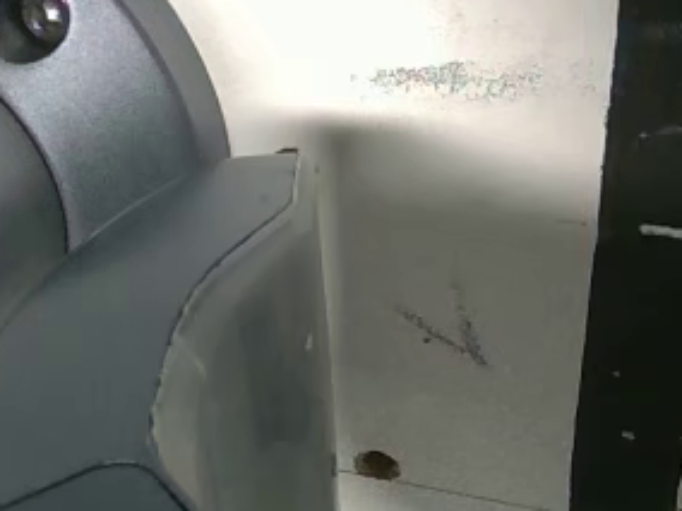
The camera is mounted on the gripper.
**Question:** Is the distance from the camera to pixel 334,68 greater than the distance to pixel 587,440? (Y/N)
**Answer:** N

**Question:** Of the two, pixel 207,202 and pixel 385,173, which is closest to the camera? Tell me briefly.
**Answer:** Checking pixel 207,202 against pixel 385,173, the one with less depth is pixel 207,202.

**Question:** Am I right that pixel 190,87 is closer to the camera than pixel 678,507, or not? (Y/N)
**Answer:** Y

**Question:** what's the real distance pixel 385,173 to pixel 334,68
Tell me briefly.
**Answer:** Measured in 3D, the distance from pixel 385,173 to pixel 334,68 is 20 millimetres.

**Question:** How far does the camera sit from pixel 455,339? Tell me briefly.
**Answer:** Pixel 455,339 has a depth from the camera of 177 millimetres.

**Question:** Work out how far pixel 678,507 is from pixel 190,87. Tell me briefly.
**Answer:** The 3D distance between pixel 678,507 and pixel 190,87 comes to 121 millimetres.

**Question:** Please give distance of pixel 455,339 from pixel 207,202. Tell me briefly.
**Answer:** The distance separating pixel 455,339 and pixel 207,202 is roughly 81 millimetres.

